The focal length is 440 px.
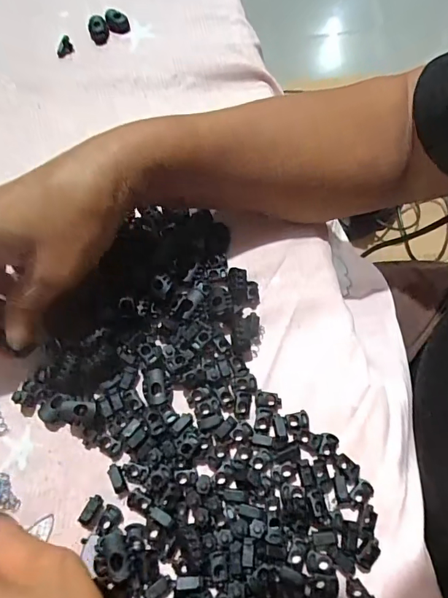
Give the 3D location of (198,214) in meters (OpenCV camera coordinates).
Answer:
(-0.018, -0.058, 0.305)

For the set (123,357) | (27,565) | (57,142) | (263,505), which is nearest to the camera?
(27,565)

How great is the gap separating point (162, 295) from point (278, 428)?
0.109 meters

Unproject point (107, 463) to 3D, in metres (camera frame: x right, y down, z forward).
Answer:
(-0.068, 0.096, 0.261)

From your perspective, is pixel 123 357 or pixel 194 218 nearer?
pixel 123 357

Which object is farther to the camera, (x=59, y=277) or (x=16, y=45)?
(x=16, y=45)

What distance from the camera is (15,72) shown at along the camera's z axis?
14.73 inches

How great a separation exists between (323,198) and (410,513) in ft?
0.647

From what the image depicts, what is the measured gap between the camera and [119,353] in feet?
0.904

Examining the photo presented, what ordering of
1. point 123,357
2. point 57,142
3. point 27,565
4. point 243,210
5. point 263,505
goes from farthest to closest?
point 57,142
point 243,210
point 123,357
point 263,505
point 27,565

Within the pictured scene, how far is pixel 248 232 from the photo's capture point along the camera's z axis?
0.315m

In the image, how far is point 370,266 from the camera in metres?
0.407

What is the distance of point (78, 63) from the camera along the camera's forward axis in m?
0.387

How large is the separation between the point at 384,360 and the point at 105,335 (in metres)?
0.195

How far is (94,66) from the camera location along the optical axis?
38.0 cm

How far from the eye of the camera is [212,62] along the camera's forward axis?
1.224ft

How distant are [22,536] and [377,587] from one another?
183 mm

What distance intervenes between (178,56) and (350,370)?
29.7 cm

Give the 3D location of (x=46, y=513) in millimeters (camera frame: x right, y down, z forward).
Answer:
(-101, 122, 251)

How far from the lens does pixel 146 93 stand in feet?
1.218

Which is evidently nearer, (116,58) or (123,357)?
(123,357)

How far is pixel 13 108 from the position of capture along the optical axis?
363mm

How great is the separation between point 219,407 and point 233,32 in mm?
331
